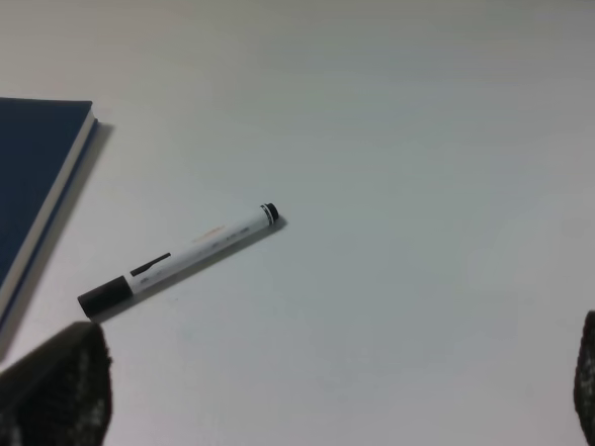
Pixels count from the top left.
[request] Which direction, left or right, would you tug the navy notebook to get it farther from the middle of the image?
[reply] Left.
[request] If a plan requires the navy notebook to be right of the gripper in the camera view, is that requirement met?
[reply] No.
